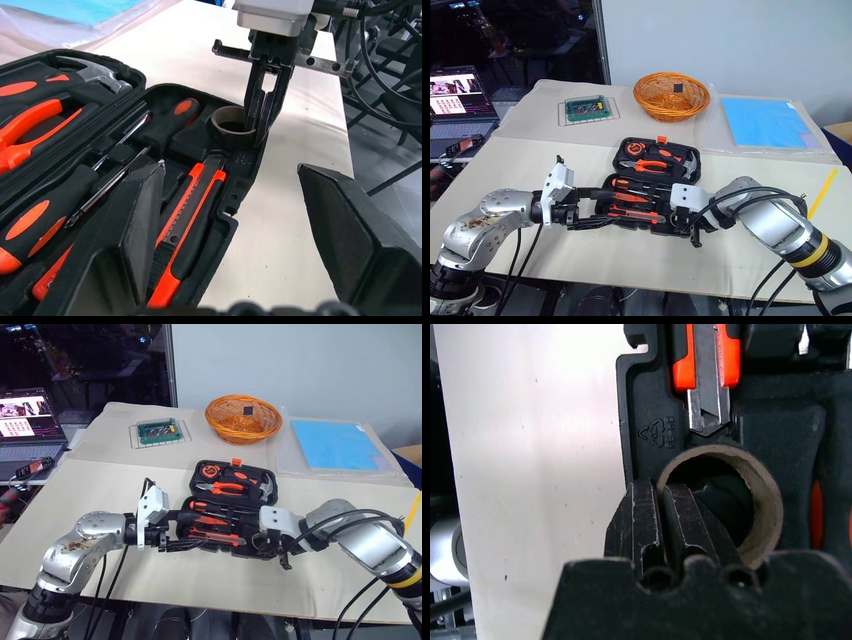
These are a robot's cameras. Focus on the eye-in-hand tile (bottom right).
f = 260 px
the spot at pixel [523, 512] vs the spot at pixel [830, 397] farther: the spot at pixel [523, 512]
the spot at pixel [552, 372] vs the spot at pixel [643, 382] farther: the spot at pixel [552, 372]
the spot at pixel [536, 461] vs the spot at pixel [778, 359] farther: the spot at pixel [536, 461]
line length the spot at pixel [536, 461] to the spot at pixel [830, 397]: 13.0 cm
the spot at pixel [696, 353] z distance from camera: 10.3 cm
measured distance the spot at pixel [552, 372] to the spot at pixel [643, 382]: 5.1 cm
